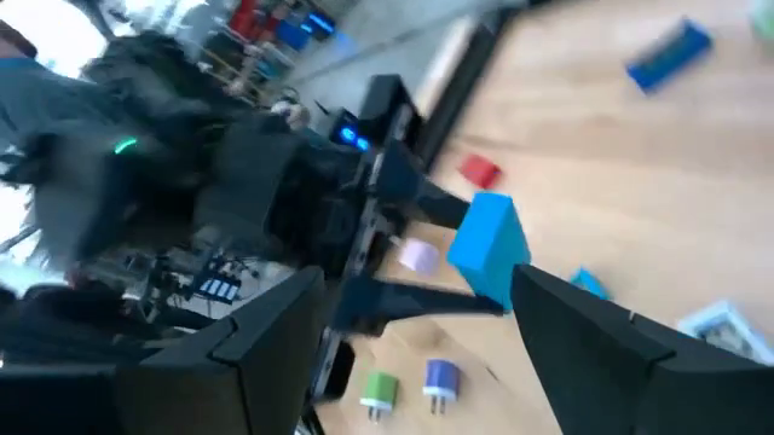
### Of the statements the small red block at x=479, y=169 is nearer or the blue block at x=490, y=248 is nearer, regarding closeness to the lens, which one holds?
The blue block is nearer.

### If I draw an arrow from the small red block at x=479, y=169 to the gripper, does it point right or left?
Left.

